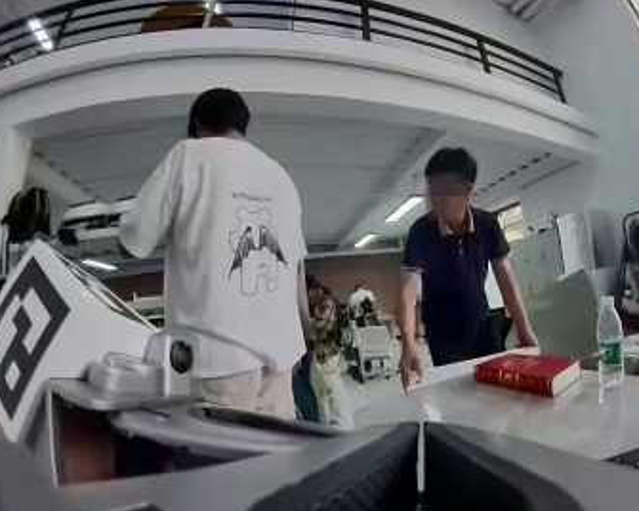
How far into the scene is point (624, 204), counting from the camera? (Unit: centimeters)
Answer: 189.1cm.
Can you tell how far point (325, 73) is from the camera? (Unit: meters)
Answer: 1.945m.
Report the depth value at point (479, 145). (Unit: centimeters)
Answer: 291.2cm.
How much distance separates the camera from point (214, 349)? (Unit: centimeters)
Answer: 74.5cm.
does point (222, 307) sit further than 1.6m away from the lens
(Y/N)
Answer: N.
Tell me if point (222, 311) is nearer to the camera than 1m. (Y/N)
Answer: Y.
